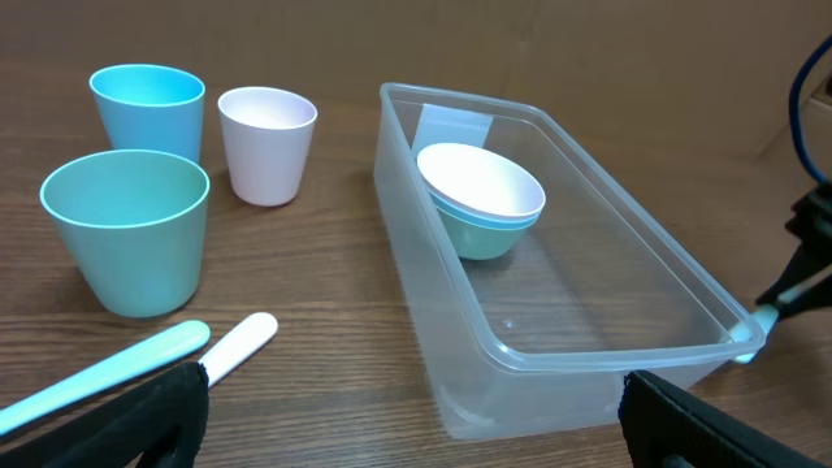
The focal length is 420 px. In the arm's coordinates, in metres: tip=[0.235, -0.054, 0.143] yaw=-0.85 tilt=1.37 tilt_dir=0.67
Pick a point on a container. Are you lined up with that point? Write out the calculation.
Container: at (596, 304)
Going straight down, the gripper lands: below the image
Offset right in the image ≈ 0.196 m
Offset up in the image ≈ 0.195 m
Image right, in the arm's axes = (cos(yaw), sin(yaw)) = (cos(-0.85), sin(-0.85)) = (0.660, -0.751)
Image up, in the arm's axes = (-sin(yaw), cos(yaw)) = (0.751, 0.660)
Move = offset right × image right + offset up × image up = 0.196 × (0.660, -0.751) + 0.195 × (0.751, 0.660) = (0.276, -0.018) m
Goal = tip + move = (0.235, -0.054) + (0.276, -0.018) = (0.511, -0.072) m
Distance to move = √(0.276² + (-0.018)²) = 0.277 m
Lined up (within 0.02 m)? 0.277 ≥ 0.02, so no
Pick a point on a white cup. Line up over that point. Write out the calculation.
White cup: at (267, 116)
Going straight down, the gripper lands: below the image
Offset right in the image ≈ -0.112 m
Offset up in the image ≈ 0.302 m
Image right, in the arm's axes = (cos(yaw), sin(yaw)) = (cos(-0.85), sin(-0.85)) = (0.660, -0.751)
Image up, in the arm's axes = (-sin(yaw), cos(yaw)) = (0.751, 0.660)
Move = offset right × image right + offset up × image up = -0.112 × (0.660, -0.751) + 0.302 × (0.751, 0.660) = (0.153, 0.283) m
Goal = tip + move = (0.235, -0.054) + (0.153, 0.283) = (0.388, 0.229) m
Distance to move = √(0.153² + 0.283²) = 0.322 m
Lined up to begin with (within 0.02 m)? 0.322 ≥ 0.02, so no
